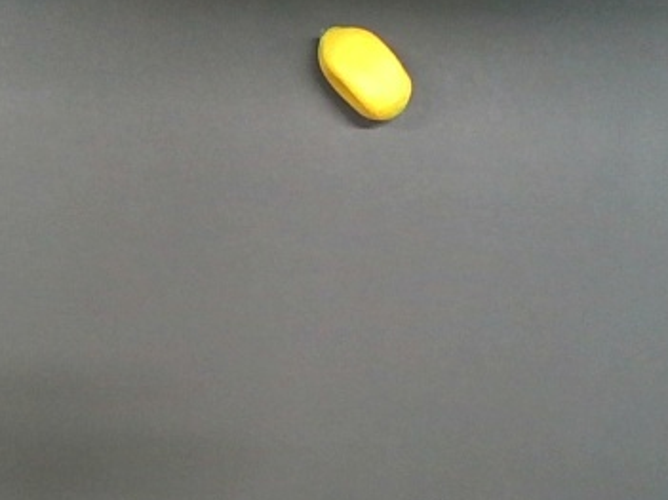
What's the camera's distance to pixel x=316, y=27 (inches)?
22.4
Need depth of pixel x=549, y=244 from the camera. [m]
0.619
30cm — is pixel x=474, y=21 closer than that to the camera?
no
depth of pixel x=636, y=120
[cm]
61.3
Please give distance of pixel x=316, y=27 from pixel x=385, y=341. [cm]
25.0
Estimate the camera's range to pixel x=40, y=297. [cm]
56.7
